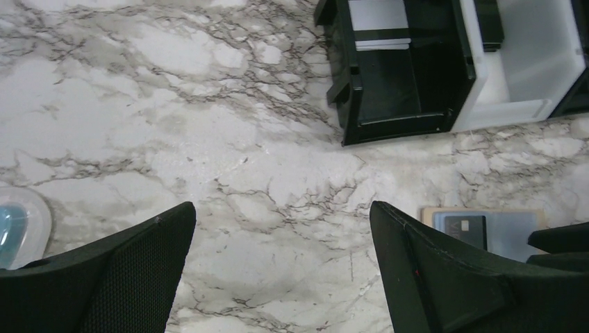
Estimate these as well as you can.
In this picture, how far from the camera is the spot at pixel (351, 72)?
10.1 inches.

I want to know how far the spot at pixel (67, 62) is from the camera.
11.4 inches.

I need the actual distance from the spot at pixel (67, 62) to the spot at pixel (34, 195), not the on-screen one.
5.1 inches.

